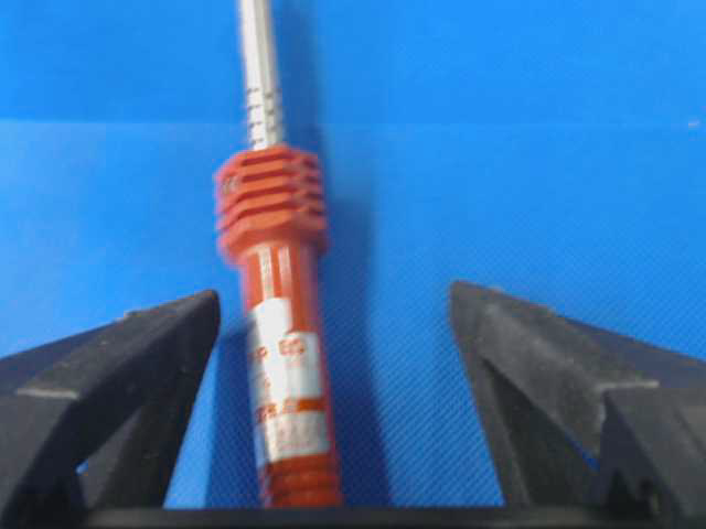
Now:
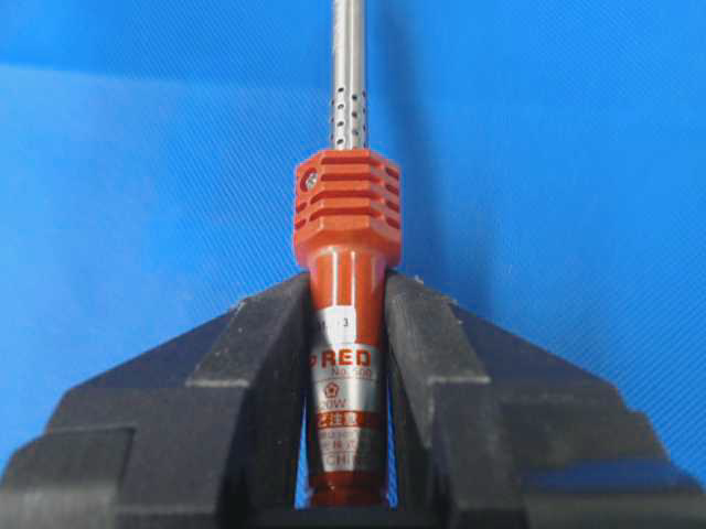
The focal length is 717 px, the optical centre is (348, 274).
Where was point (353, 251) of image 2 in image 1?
[279, 247]
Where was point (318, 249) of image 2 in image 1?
[245, 250]
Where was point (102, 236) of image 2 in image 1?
[28, 277]
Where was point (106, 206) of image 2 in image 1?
[33, 245]
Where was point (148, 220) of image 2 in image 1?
[78, 257]
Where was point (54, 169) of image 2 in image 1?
out of view
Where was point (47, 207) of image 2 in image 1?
out of view
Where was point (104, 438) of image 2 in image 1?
on the gripper
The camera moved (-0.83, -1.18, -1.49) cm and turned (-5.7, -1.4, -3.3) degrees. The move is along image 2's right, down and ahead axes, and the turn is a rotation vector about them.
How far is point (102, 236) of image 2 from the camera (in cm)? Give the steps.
In image 1: (28, 277)
Lens distortion: small
With the camera's turn undone = (28, 277) rotated by (5.7, 1.4, 3.3) degrees = (49, 188)
Disparity in x = 49 - 102 = -53 px
Pixels from centre = 49 - 348 = -299 px
Depth = (focal length * move right - pixels from centre * move ahead) / disparity = (717 * (-0.83) - (-299) * (-1.49)) / (-53) = (-595.11 - 445.51) / (-53) = -1040.62 / (-53) = 19.6 cm
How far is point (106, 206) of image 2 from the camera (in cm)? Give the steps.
In image 1: (33, 245)
Lens distortion: small
With the camera's turn undone = (33, 245) rotated by (5.7, 1.4, 3.3) degrees = (55, 156)
Disparity in x = 55 - 106 = -51 px
Pixels from centre = 55 - 348 = -293 px
Depth = (focal length * move right - pixels from centre * move ahead) / disparity = (717 * (-0.83) - (-293) * (-1.49)) / (-51) = (-595.11 - 436.57) / (-51) = -1031.68 / (-51) = 20.2 cm
